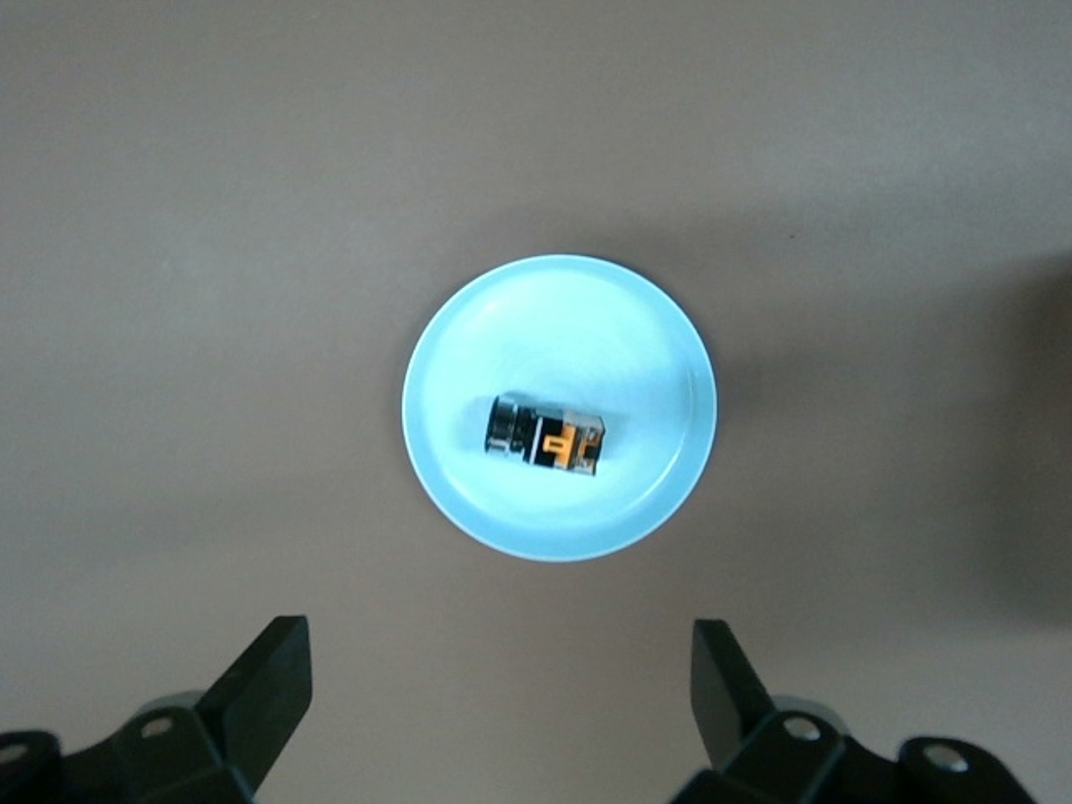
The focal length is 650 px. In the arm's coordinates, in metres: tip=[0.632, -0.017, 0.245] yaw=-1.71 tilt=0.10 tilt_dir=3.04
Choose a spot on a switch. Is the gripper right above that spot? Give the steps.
Switch: at (546, 441)
Going straight down, the gripper lands at: (521, 449)
Offset right in the picture ≈ 0.015 m
Offset up in the picture ≈ 0.004 m
Picture right, in the arm's axes = (cos(yaw), sin(yaw)) = (cos(-1.71), sin(-1.71)) = (-0.139, -0.990)
Picture up, in the arm's axes = (-sin(yaw), cos(yaw)) = (0.990, -0.139)
Move = offset right * picture right + offset up * picture up = 0.015 * (-0.139, -0.990) + 0.004 * (0.990, -0.139) = (0.002, -0.015) m
New position = tip + move = (0.632, -0.017) + (0.002, -0.015) = (0.634, -0.032) m
Length of the move = sqrt(0.002^2 + (-0.015)^2) = 0.015 m
Lined up (within 0.02 m)? 0.015 < 0.02, so yes
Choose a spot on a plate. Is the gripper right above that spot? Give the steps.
Plate: at (484, 329)
Going straight down, the gripper lands at: (521, 449)
Offset right in the picture ≈ -0.021 m
Offset up in the picture ≈ 0.067 m
Picture right, in the arm's axes = (cos(yaw), sin(yaw)) = (cos(-1.71), sin(-1.71)) = (-0.139, -0.990)
Picture up, in the arm's axes = (-sin(yaw), cos(yaw)) = (0.990, -0.139)
Move = offset right * picture right + offset up * picture up = -0.021 * (-0.139, -0.990) + 0.067 * (0.990, -0.139) = (0.069, 0.011) m
New position = tip + move = (0.632, -0.017) + (0.069, 0.011) = (0.701, -0.006) m
Length of the move = sqrt(0.069^2 + 0.011^2) = 0.070 m
Lined up (within 0.02 m)? 0.070 >= 0.02, so no
